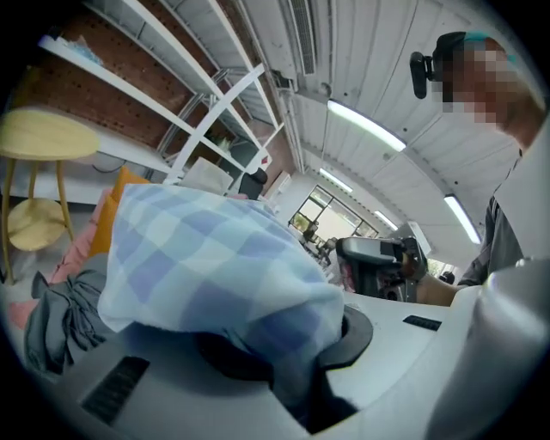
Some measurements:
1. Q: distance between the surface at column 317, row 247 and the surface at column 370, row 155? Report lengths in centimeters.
approx 401.7cm
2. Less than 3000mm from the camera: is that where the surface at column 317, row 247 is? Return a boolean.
false
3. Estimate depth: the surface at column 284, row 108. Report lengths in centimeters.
Somewhere near 209.7cm.
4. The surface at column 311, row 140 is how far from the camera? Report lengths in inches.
Roughly 132.6in.
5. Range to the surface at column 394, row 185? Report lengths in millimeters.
2396mm.
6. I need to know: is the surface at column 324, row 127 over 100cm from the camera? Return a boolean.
true
